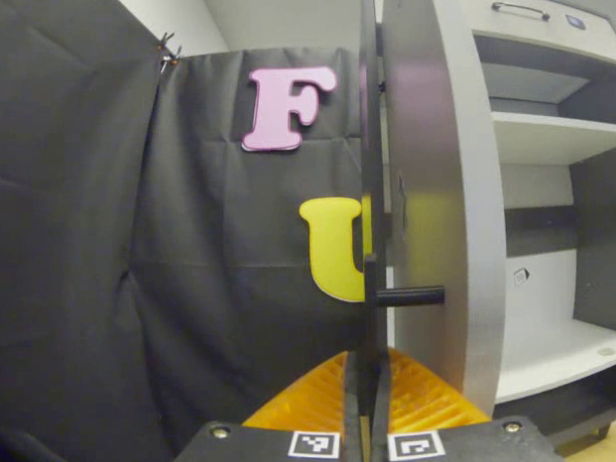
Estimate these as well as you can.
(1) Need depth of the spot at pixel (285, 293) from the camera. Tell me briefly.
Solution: Its depth is about 496 mm.
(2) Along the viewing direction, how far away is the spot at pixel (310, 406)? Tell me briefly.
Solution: Close to 91 mm.
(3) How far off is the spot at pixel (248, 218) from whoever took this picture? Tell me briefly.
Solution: Somewhere near 512 mm.
